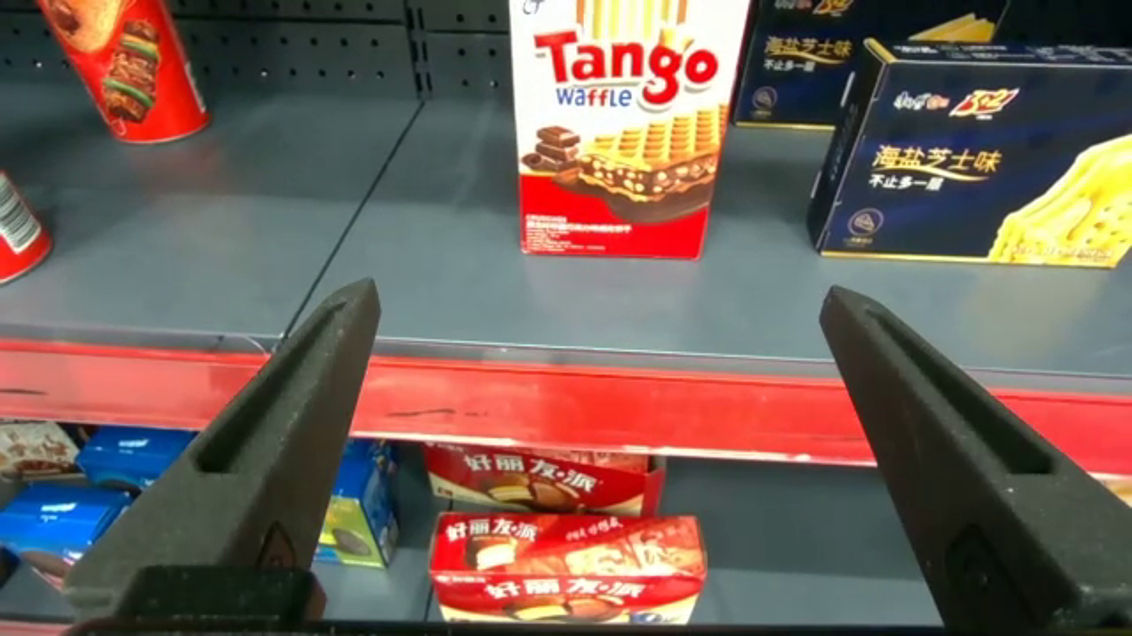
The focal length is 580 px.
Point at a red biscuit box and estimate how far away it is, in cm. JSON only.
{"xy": [572, 483], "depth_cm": 59.5}
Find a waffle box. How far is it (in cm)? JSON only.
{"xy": [549, 567], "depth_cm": 50.6}
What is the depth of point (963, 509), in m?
0.080
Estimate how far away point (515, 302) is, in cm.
29.8
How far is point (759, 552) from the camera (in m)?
0.635
